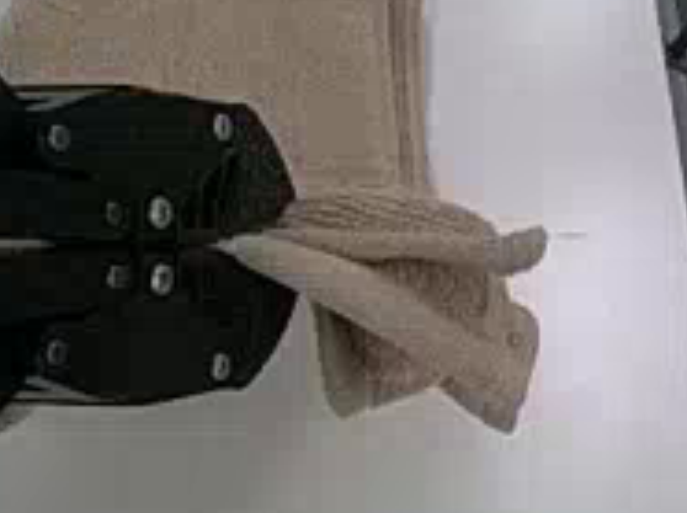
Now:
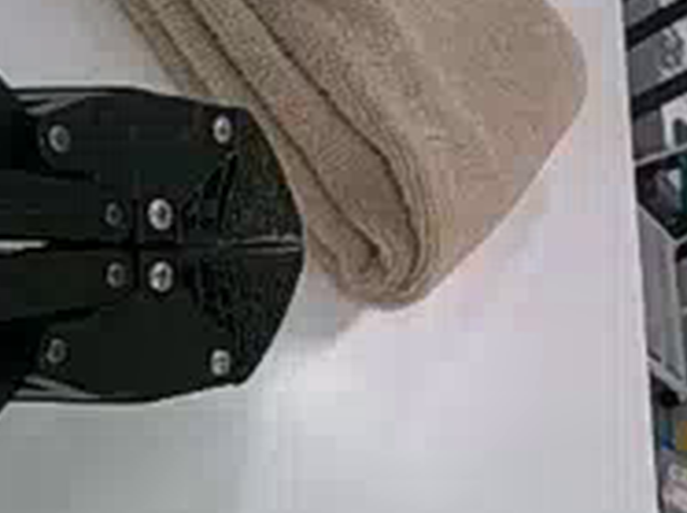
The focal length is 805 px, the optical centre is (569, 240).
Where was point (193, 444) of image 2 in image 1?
out of view
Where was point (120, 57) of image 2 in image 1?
hidden
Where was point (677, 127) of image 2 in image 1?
out of view
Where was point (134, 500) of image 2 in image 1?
out of view
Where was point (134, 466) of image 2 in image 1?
out of view
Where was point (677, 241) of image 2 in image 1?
out of view
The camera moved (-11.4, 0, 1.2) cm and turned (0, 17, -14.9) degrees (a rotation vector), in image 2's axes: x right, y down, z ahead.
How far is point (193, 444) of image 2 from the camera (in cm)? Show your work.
Match in image 1: out of view, so can't triangulate
Depth ≈ 19.9 cm
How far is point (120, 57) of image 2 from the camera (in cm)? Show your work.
Match in image 1: hidden, so can't triangulate
Depth ≈ 24.0 cm
